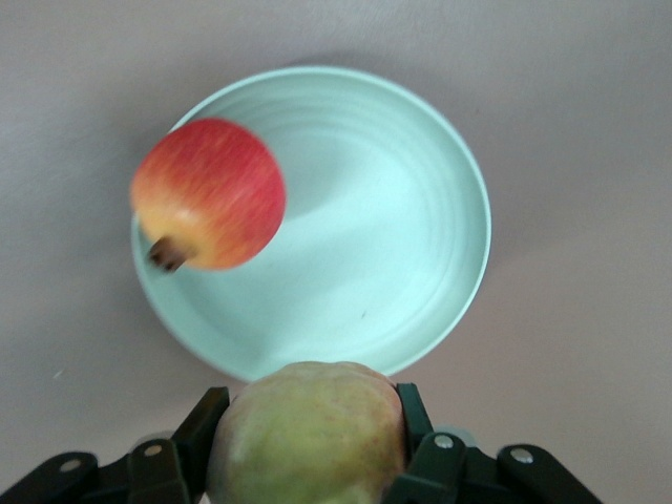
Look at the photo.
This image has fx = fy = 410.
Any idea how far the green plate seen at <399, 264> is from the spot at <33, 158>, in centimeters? 24.6 cm
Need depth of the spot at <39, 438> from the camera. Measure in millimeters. 357 mm
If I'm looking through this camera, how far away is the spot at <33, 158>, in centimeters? 24.9 cm
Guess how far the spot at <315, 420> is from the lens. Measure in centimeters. 11.7 cm
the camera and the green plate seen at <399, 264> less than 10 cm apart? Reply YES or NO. NO
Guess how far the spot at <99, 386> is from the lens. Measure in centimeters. 33.4 cm
